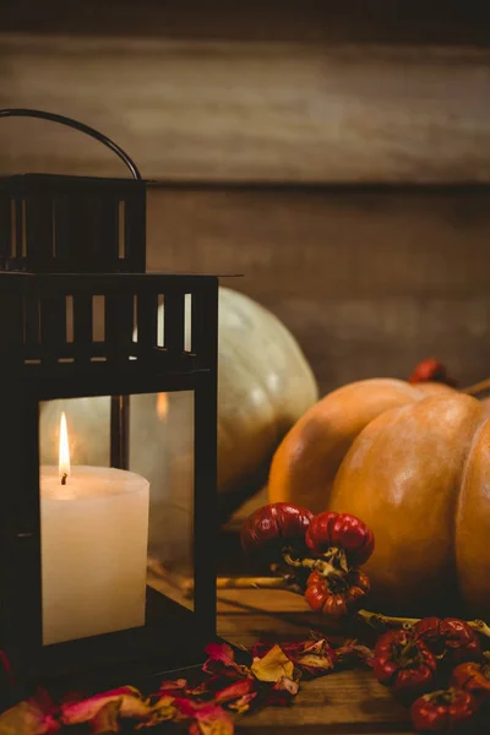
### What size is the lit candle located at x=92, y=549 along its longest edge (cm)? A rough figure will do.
About 13 centimeters.

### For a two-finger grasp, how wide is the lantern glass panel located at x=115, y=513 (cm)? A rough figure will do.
About 9 centimeters.

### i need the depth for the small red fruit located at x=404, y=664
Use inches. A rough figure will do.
About 33 inches.

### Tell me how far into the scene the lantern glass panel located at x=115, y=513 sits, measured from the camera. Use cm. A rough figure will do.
About 85 centimeters.

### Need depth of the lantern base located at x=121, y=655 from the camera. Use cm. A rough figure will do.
About 84 centimeters.

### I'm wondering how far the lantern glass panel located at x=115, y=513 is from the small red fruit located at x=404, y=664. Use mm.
About 191 millimeters.

